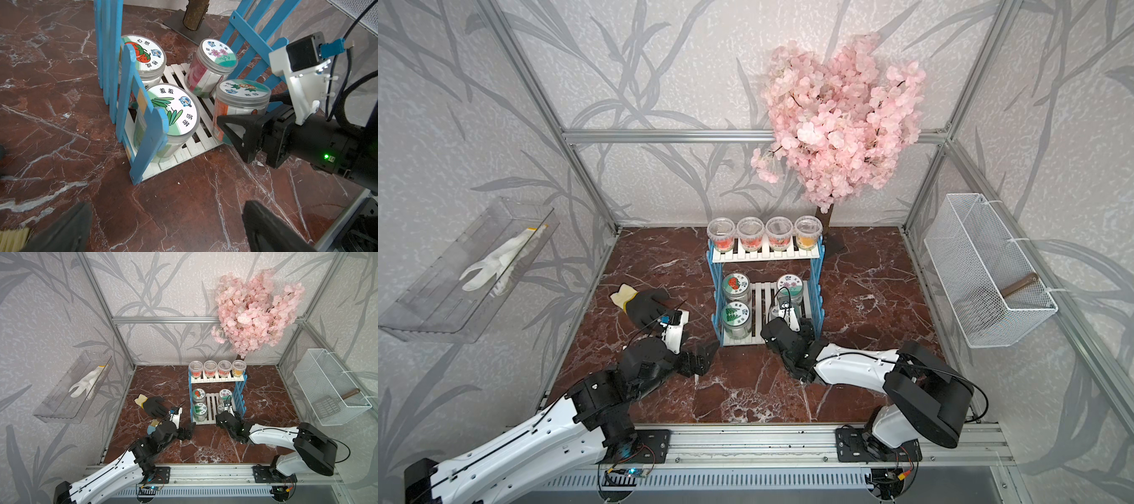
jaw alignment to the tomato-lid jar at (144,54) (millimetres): left by 33; up by 60
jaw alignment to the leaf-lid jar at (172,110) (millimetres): right by 7; up by 4
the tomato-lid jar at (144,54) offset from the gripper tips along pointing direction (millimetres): 199
